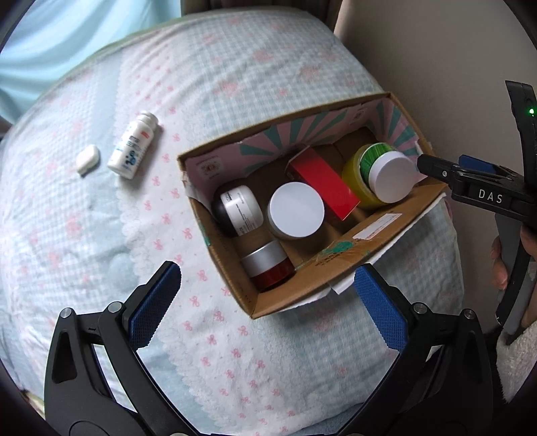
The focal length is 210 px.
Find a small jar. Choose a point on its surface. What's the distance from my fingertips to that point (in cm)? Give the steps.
Where the fingertips would meet: pixel (268, 259), depth ≈ 13.1 cm
Small jar: pixel (269, 265), depth ≈ 21.8 cm
Ahead = object depth − fingertip depth = 21.8 − 13.1 = 8.7 cm
Right of the fingertips ≈ 0.1 cm
Down from the fingertips ≈ 3.0 cm
Straight-line distance = √(ahead² + right² + down²) = √(8.7² + 0.1² + 3.0²) = 9.2 cm
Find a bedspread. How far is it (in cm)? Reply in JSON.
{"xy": [247, 87], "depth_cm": 33.0}
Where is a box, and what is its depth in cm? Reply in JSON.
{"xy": [232, 161], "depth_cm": 23.6}
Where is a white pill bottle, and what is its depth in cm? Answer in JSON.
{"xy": [127, 155], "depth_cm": 24.4}
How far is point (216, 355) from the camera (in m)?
0.23
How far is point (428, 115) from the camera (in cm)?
42.4
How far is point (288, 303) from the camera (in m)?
0.17
